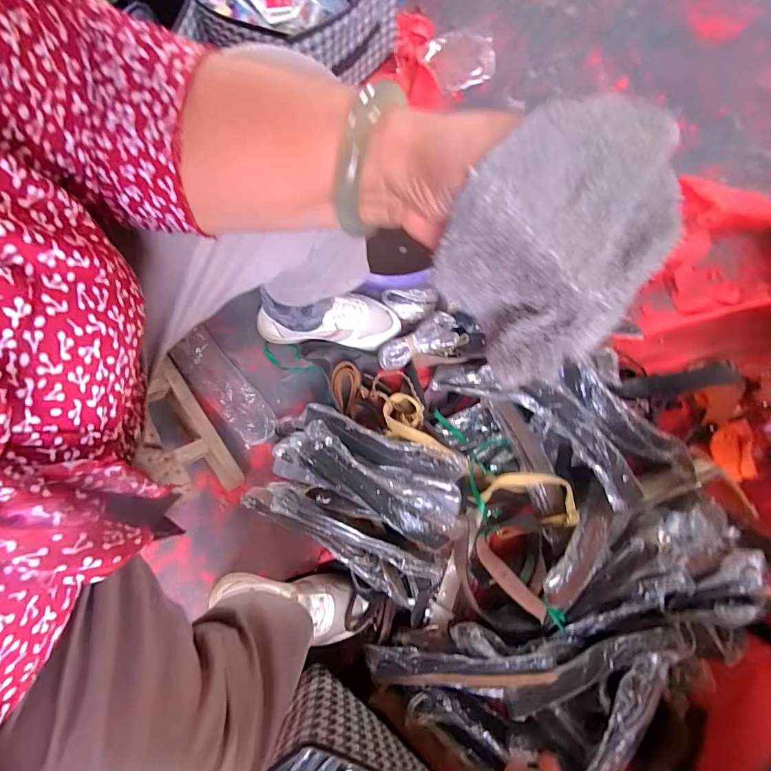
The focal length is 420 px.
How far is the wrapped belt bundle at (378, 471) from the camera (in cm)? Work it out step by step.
Endpoints: (281, 438), (462, 528)
Real size ≈ 29.9 cm
Size in the image = √((462 − 281)² + (528 − 438)²) = 202 px
Distance = focal length × real size / size in the image = 420 × 29.9 / 202 = 62.2 cm
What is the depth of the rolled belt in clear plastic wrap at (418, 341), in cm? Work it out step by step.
Endpoints: (381, 368), (456, 322)
Real size ≈ 15.1 cm
Size in the image = √((456 − 381)² + (368 − 322)²) = 88 px
Distance = focal length × real size / size in the image = 420 × 15.1 / 88 = 72.1 cm
